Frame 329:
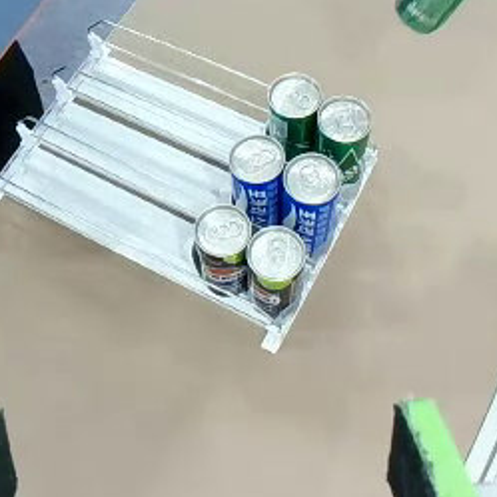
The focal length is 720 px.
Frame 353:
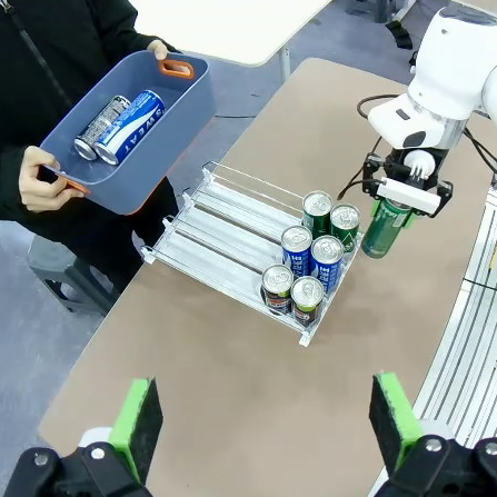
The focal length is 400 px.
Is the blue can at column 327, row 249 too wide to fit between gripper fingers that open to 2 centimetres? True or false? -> true
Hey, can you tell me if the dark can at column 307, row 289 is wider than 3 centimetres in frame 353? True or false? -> true
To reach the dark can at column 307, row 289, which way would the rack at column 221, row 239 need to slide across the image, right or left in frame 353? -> right
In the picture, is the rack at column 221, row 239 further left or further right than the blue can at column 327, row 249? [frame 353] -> left
